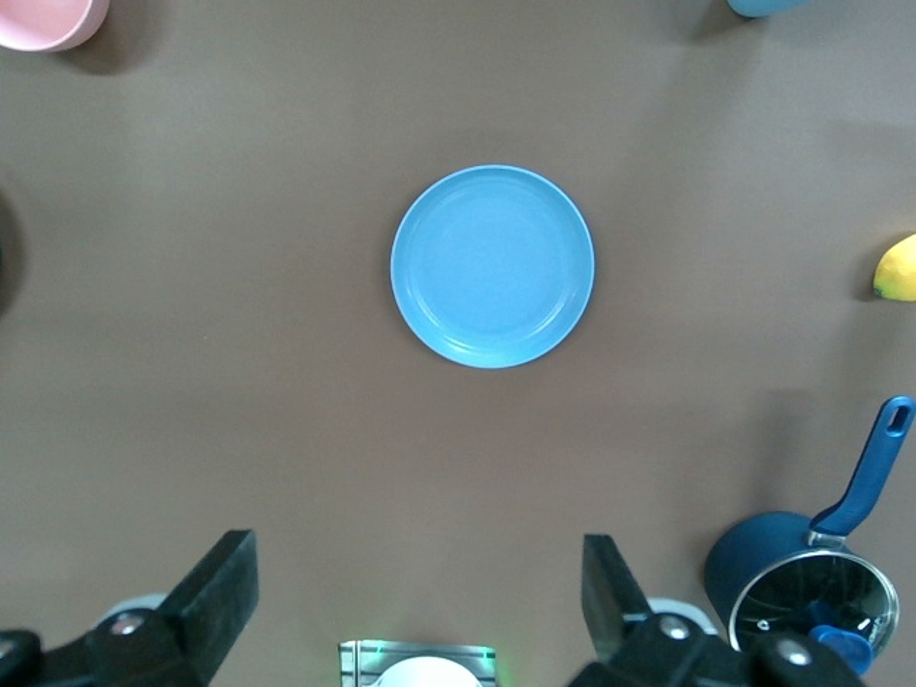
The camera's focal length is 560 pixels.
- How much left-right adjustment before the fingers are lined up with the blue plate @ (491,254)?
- Maybe 4.5 cm to the right.
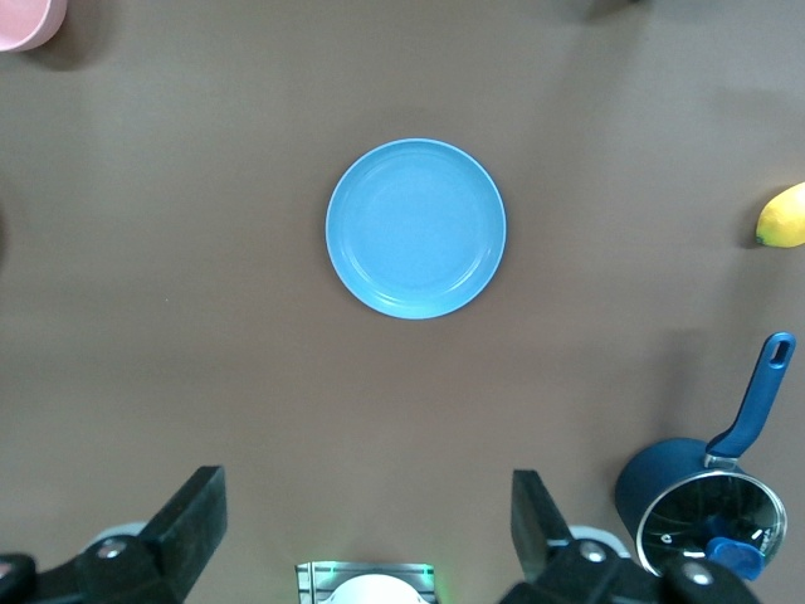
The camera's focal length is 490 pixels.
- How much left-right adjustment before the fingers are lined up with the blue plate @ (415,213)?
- Maybe 2.6 cm to the right.
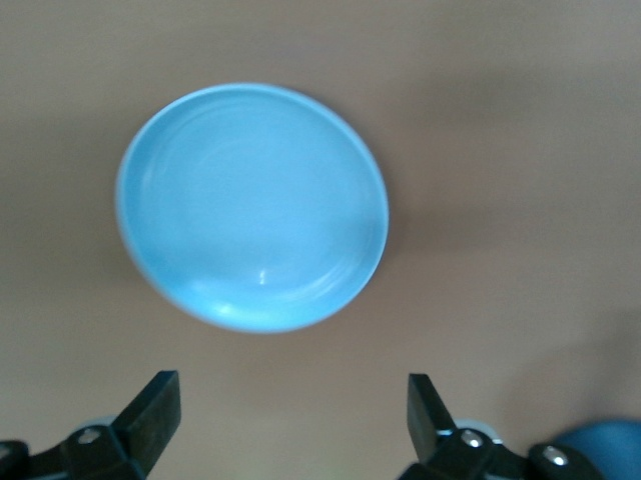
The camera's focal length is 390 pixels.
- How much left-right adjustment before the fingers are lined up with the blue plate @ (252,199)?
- Maybe 4.2 cm to the left.
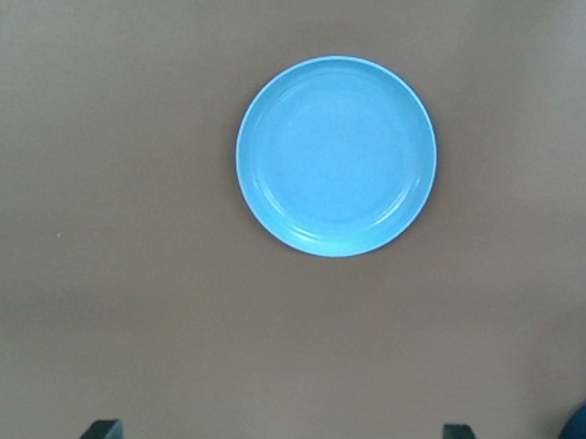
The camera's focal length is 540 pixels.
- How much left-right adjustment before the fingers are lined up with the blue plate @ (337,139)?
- Maybe 2.9 cm to the right.
